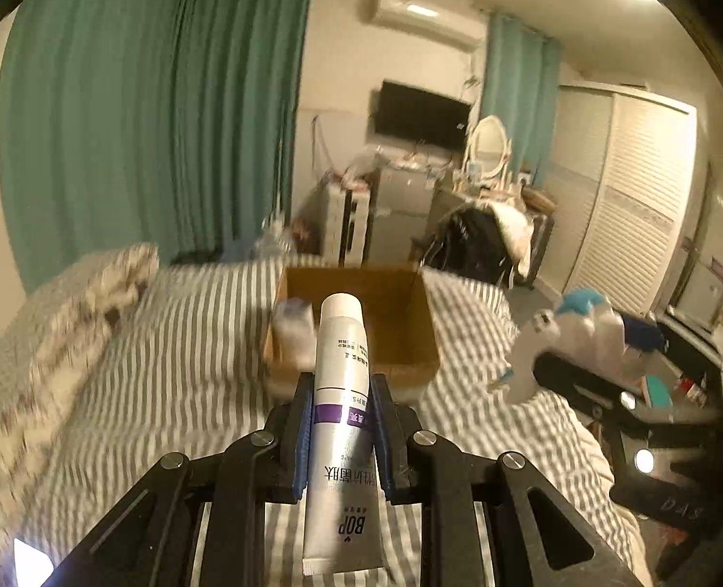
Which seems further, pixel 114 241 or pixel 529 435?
pixel 114 241

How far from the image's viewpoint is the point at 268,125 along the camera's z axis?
182.6 centimetres

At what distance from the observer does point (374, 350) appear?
18.82 inches

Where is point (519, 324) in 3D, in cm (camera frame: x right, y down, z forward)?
(113.9, 21.0, 191.2)

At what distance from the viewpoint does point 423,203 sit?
76.53 inches

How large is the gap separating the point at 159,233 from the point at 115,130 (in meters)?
0.87

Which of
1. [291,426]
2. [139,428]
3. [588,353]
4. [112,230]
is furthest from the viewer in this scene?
[112,230]

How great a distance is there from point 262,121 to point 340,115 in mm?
560

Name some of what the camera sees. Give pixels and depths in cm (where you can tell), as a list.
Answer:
- white pouch (294, 325): 36.6 cm
- checked bed (159, 387): 36.1 cm
- patterned pillow (77, 315)
- TV (420, 112): 187.3 cm
- open cardboard box (401, 310): 52.3 cm
- cluttered dresser (401, 204): 189.9 cm

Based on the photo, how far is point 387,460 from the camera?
0.224 ft

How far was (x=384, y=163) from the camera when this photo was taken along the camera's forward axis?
73.03 inches

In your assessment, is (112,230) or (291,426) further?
(112,230)

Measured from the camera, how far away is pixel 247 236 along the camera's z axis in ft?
7.10

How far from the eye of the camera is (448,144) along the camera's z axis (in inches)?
80.34

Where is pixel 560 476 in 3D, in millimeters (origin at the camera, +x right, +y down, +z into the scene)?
(251, 217, 251)

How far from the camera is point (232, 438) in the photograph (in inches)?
11.30

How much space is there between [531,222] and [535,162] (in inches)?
52.29

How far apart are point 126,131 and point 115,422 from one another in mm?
1469
